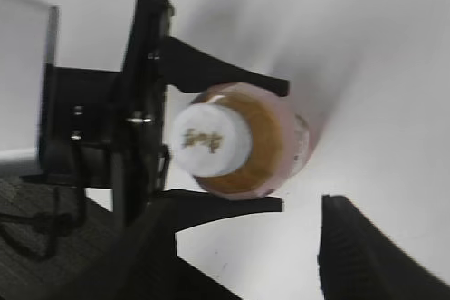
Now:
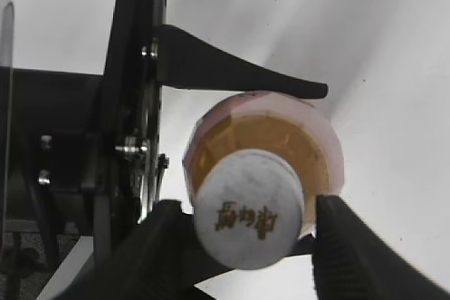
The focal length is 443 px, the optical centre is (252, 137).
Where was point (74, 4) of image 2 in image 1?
[111, 39]
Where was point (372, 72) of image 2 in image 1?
[358, 83]
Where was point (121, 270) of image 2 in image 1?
on the gripper
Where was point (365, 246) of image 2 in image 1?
on the gripper
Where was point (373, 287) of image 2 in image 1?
on the gripper
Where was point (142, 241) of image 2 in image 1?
on the gripper
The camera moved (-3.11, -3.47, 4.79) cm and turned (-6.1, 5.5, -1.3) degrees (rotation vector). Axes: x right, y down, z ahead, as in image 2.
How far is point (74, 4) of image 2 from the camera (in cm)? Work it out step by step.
Same point in image 1: (111, 39)
Lens distortion: small
Corrected for the turn = (111, 39) rotated by (6.1, -5.5, 1.3) degrees = (60, -20)
Disparity in y = -20 - 4 = -24 px
Pixels from centre = -20 - 137 = -157 px
Depth = (focal length * move down - pixels from centre * move ahead) / disparity = (443 * (-3.47) - (-157) * 4.79) / (-24) = (-1537.21 - (-752.03)) / (-24) = -785.18 / (-24) = 32.7 cm
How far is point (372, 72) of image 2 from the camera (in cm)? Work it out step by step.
Same point in image 1: (358, 83)
Lens distortion: small
Corrected for the turn = (358, 83) rotated by (6.1, -5.5, 1.3) degrees = (317, 38)
Disparity in x = 317 - 372 = -55 px
Pixels from centre = 317 - 252 = 65 px
Depth = (focal length * move right - pixels from centre * move ahead) / disparity = (443 * (-3.11) - 65 * 4.79) / (-55) = (-1377.73 - 311.35) / (-55) = -1689.08 / (-55) = 30.7 cm
